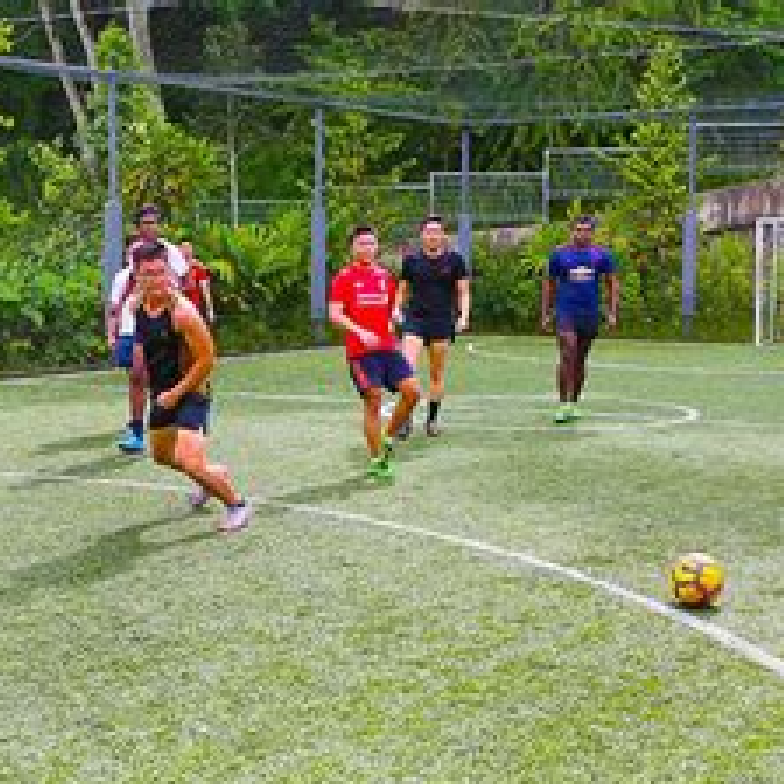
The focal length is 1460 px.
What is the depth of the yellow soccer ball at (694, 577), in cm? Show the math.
Edge pixels: (669, 578), (726, 578)
Physical size ≈ 25.8 cm
Size in pixels = 726 − 669 = 57 px
Depth = focal length × physical size / size in pixels = 1460 × 25.8 / 57 = 660.8 cm
